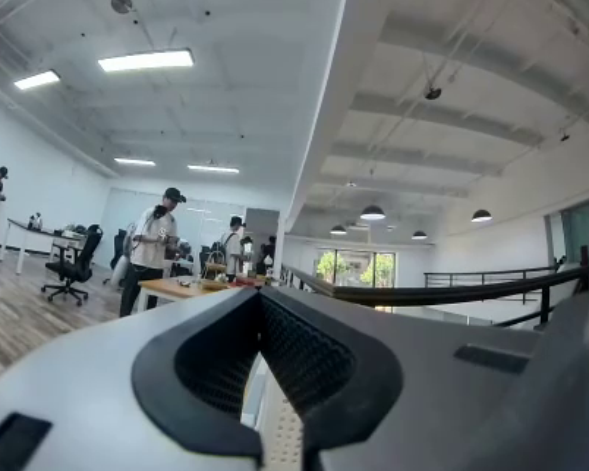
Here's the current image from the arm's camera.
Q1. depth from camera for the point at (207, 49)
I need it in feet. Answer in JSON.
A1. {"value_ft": 6.9}

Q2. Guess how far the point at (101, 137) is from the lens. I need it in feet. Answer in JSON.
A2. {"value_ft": 13.1}

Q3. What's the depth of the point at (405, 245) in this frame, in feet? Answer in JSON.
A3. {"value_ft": 21.2}

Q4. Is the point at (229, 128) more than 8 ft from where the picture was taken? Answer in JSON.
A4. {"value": true}

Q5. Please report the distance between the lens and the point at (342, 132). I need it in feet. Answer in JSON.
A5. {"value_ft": 13.7}

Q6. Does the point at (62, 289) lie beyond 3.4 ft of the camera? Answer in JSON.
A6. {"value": true}

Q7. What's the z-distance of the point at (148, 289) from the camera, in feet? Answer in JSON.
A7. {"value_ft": 4.9}

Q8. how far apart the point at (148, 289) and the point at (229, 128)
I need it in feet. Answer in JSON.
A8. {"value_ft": 12.4}

